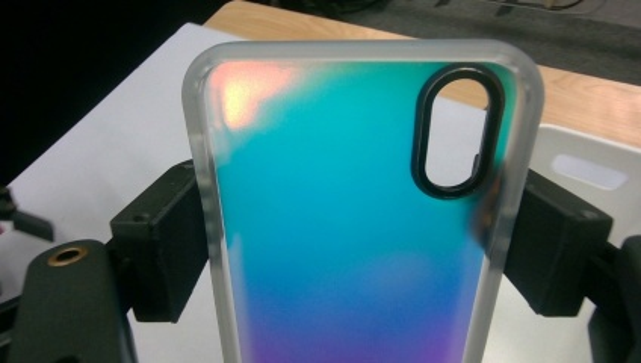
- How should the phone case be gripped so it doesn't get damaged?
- Hold it gently by its two side edges, without squeezing hard enough to bend it.
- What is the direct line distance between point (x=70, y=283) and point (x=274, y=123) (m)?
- roughly 0.051 metres
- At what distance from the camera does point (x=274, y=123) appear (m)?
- roughly 0.077 metres
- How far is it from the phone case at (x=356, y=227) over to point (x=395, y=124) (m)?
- roughly 0.028 metres
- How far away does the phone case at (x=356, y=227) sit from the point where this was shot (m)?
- roughly 0.086 metres
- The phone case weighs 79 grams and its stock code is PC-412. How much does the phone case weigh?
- The phone case weighs 79 grams.
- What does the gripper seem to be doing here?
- It seems to be holding a phone case between its two black fingers, perhaps to pick it up or move it.
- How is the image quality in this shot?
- The picture is a bit soft and grainy, with a bright reflection on the shiny surface in front.
